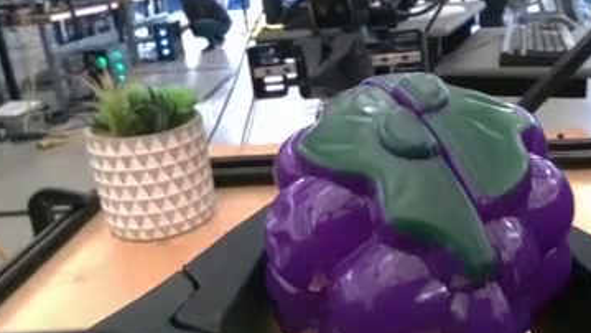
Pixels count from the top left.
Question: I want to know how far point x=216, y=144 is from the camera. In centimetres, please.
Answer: 90.7

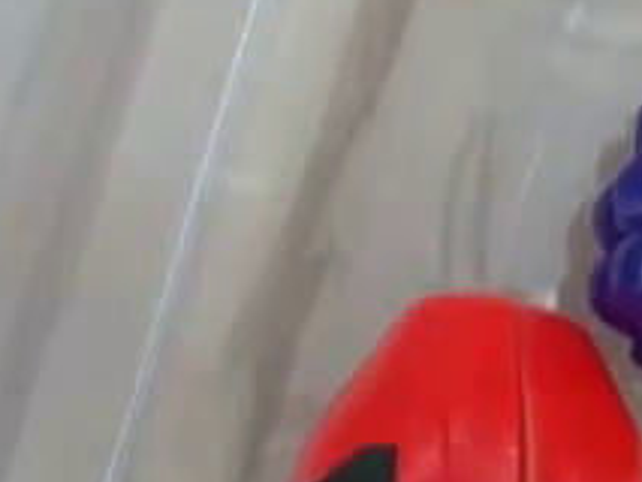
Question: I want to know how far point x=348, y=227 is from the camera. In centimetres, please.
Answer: 18.0

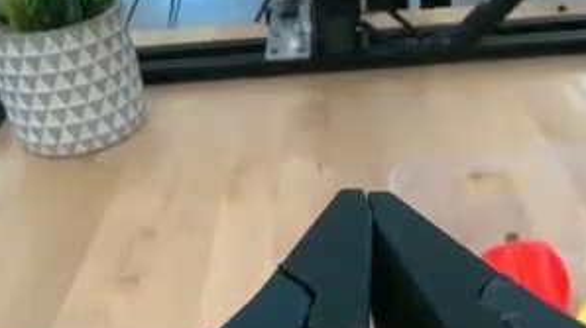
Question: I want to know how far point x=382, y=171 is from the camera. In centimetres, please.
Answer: 53.5

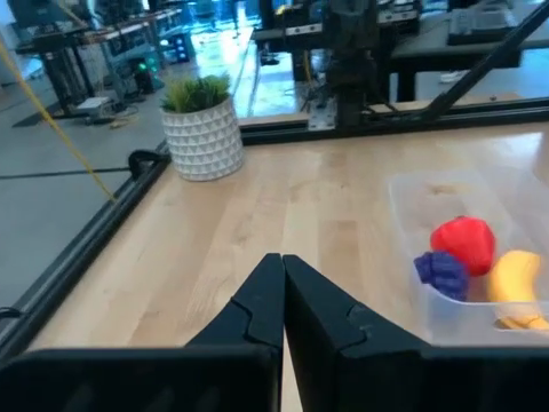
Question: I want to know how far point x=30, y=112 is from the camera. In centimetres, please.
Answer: 480.2

